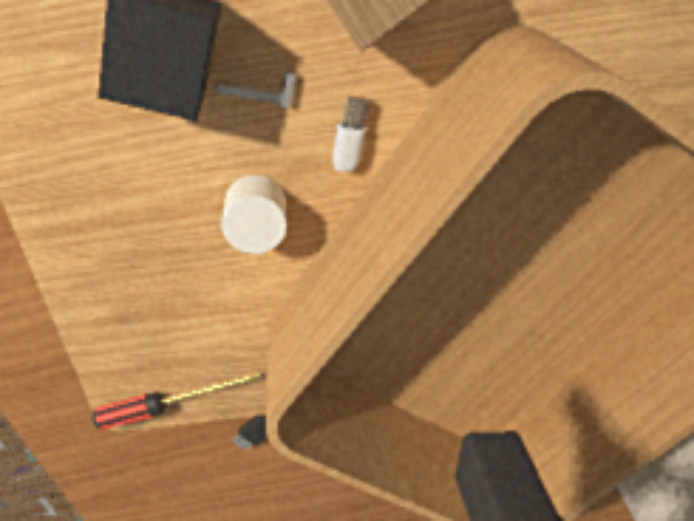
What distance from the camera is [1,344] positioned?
0.402 m

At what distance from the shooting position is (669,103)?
1.200 feet

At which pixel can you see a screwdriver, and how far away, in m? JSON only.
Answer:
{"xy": [148, 406], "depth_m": 0.419}

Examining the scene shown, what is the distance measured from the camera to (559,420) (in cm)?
44.0

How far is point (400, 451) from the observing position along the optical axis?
0.416 m

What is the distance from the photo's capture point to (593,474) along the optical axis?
0.397 m

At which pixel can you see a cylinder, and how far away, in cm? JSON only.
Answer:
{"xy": [256, 213], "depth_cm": 33.8}

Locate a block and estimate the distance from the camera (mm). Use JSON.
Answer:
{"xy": [157, 49], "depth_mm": 274}

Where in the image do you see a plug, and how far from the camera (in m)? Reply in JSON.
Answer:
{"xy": [349, 134], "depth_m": 0.341}

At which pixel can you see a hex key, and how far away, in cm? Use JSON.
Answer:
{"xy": [259, 92], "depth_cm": 32.9}

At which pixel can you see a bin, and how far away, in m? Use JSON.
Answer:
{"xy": [542, 290], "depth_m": 0.417}
